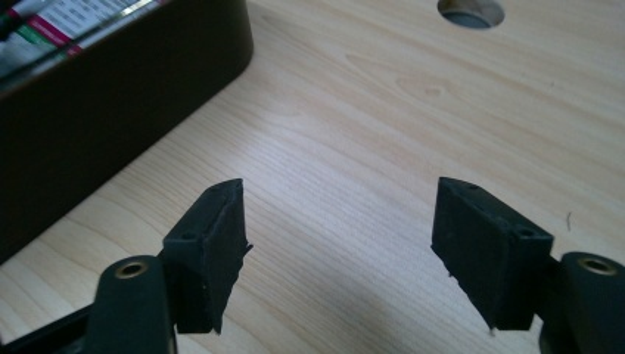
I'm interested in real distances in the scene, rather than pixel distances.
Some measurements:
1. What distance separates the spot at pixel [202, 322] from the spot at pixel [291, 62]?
18.1 cm
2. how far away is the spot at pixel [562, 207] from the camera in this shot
15.8 cm
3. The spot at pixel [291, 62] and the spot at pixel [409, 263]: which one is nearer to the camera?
The spot at pixel [409, 263]
